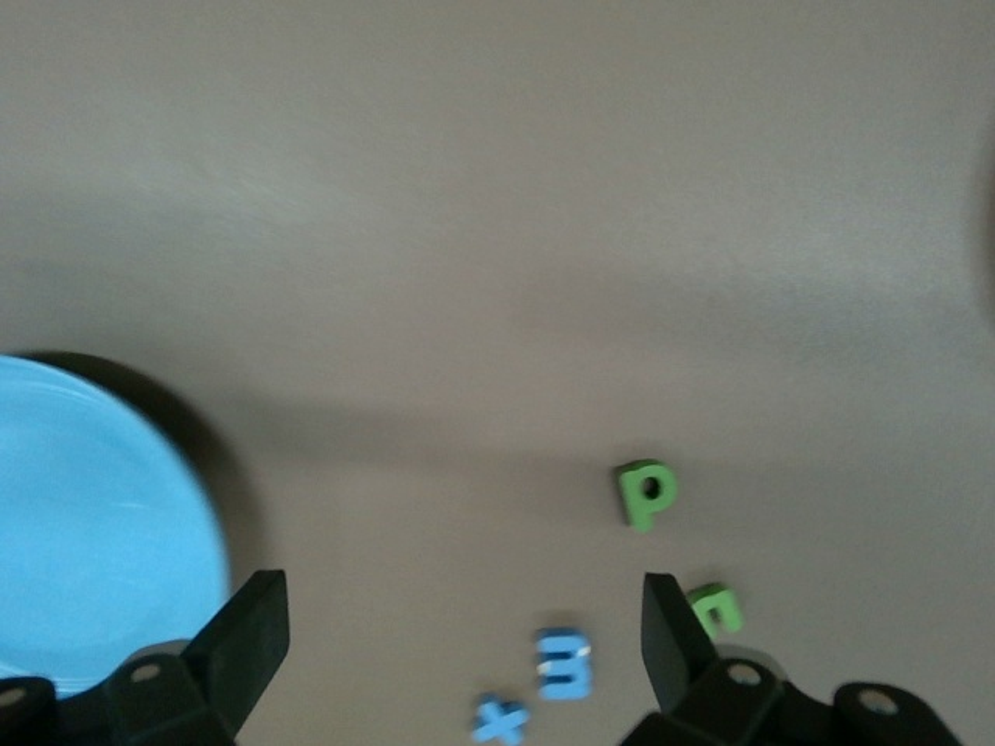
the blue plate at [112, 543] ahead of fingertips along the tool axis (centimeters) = 13
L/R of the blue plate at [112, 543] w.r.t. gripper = left
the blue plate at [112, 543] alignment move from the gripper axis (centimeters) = left by 18 and down by 3
